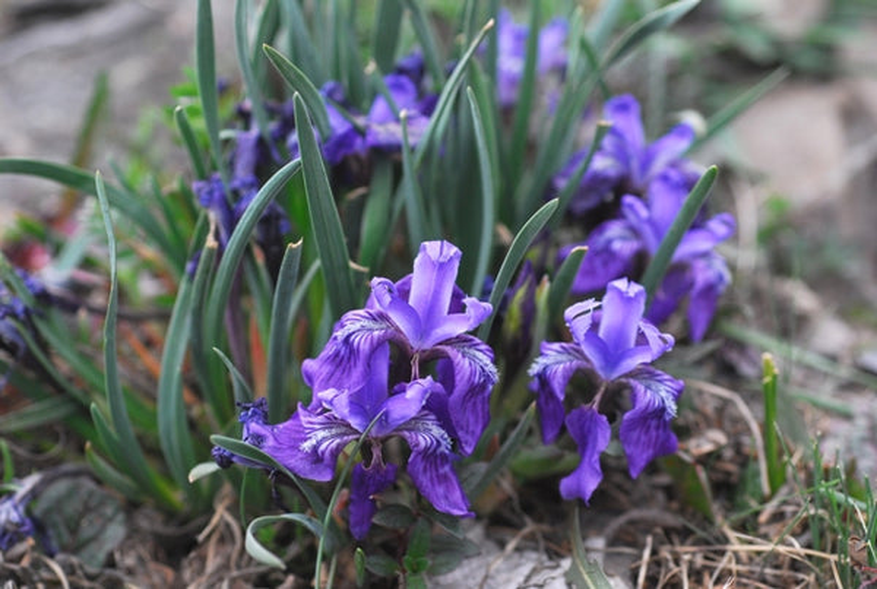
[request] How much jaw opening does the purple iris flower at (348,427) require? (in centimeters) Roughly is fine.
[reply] ~5 cm
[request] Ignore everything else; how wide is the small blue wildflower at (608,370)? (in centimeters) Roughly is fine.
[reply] ~3 cm
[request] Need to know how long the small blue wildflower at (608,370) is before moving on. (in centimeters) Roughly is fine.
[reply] ~5 cm
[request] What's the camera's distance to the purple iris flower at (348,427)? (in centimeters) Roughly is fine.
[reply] ~27 cm
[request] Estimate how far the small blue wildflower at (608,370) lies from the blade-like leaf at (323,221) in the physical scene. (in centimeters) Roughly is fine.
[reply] ~7 cm
